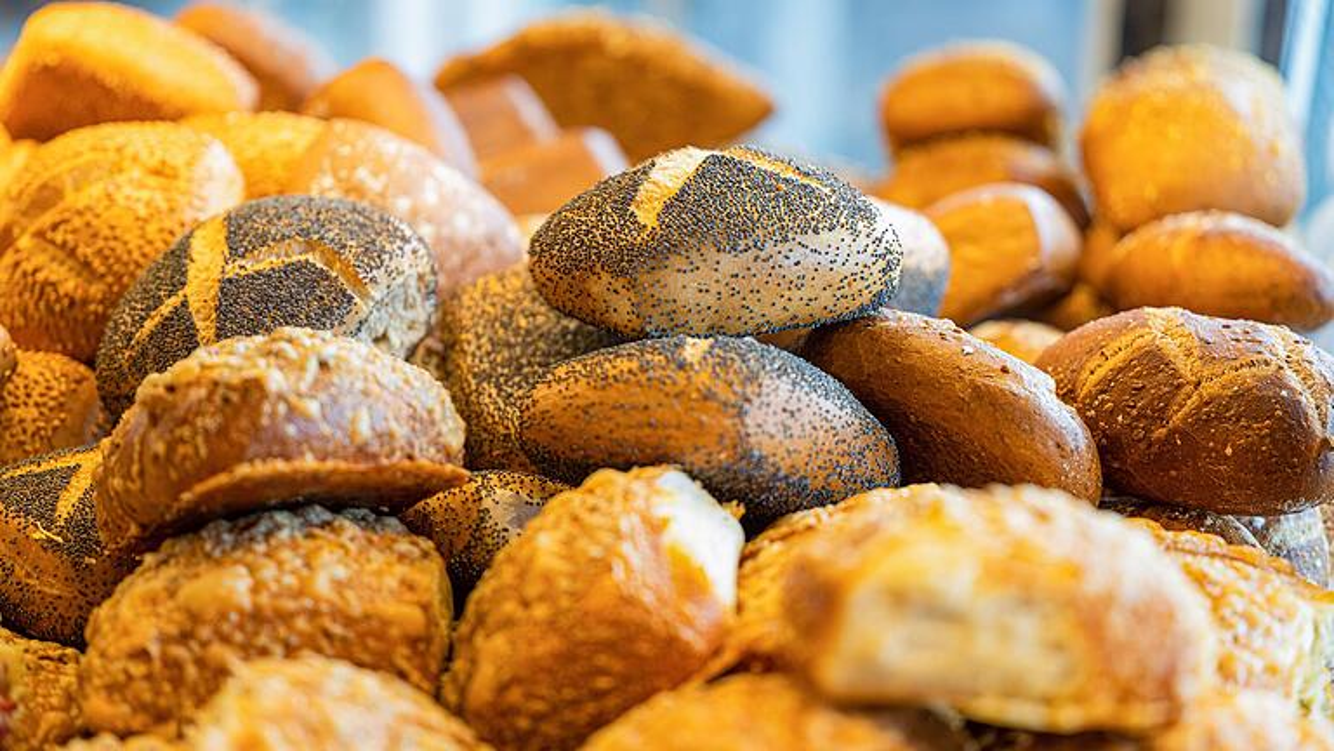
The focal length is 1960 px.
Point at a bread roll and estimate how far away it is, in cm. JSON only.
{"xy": [1001, 614], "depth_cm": 42.3}
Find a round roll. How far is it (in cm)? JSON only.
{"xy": [709, 421], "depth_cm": 53.7}
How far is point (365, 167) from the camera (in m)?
0.731
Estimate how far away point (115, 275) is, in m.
0.684
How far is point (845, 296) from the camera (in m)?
0.597
